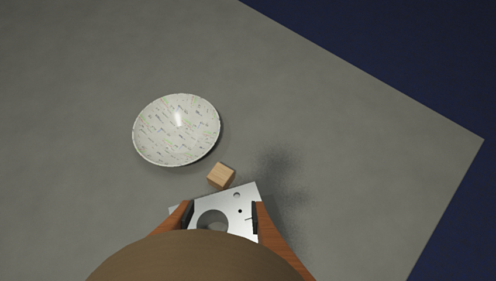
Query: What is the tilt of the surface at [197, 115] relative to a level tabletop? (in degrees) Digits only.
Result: 37
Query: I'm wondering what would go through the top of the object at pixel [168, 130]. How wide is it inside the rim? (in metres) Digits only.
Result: 0.152
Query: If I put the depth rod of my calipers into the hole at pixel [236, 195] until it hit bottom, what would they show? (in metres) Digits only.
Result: 0.009
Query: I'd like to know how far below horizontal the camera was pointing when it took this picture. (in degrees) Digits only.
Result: 59
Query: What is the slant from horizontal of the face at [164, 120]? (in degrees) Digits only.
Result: 35
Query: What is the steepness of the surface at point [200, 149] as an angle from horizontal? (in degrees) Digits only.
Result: 37
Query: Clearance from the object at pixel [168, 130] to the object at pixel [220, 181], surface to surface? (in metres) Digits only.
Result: 0.024
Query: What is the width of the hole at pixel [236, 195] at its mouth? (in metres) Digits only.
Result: 0.010
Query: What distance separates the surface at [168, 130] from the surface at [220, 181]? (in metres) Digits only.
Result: 0.165
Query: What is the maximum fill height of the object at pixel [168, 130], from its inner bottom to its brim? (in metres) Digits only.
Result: 0.042
